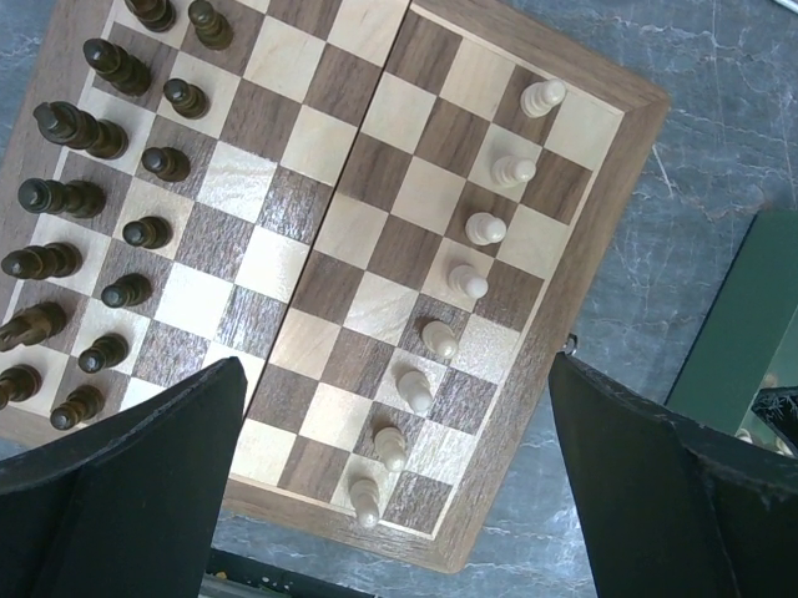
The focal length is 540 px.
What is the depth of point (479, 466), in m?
0.296
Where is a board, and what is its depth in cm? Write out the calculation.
Pixel: (349, 140)
Edge pixels: (11, 141), (569, 327)
Span in pixels = sqrt((569 - 11)^2 + (327 - 141)^2) = 588 px
True span ≈ 28.5 cm
Distance from the camera = focal length * true span / span in pixels = 540 * 28.5 / 588 = 26.2 cm
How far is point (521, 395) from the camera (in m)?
0.293
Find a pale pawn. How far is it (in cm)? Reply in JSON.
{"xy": [544, 94], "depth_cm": 24.7}
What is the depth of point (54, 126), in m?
0.195
